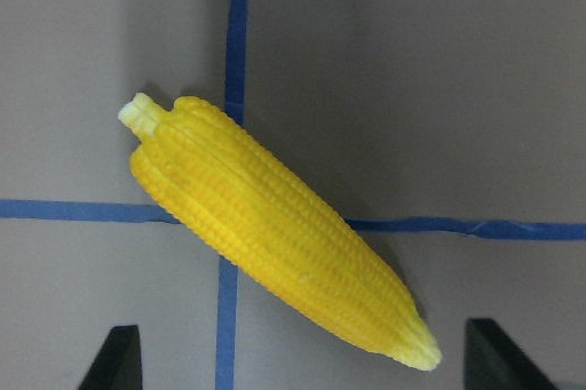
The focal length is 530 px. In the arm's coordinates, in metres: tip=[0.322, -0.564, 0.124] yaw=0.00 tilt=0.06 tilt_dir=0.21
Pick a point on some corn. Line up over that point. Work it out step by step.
Corn: at (197, 161)
Spot straight below the gripper: (275, 254)
Error right in the picture ≈ -0.033 m
Error up in the picture ≈ 0.043 m
Picture right, in the arm's axes = (cos(yaw), sin(yaw)) = (cos(0.00), sin(0.00)) = (1.000, 0.000)
Picture up, in the arm's axes = (-sin(yaw), cos(yaw)) = (0.000, 1.000)
Move = error right × picture right + error up × picture up = -0.033 × (1.000, 0.000) + 0.043 × (0.000, 1.000) = (-0.033, 0.043) m
Target = tip + move = (0.322, -0.564) + (-0.033, 0.043) = (0.289, -0.521) m
Distance to move = √((-0.033)² + 0.043²) = 0.054 m
Lined up before the move (within 0.02 m)? 0.054 ≥ 0.02, so no
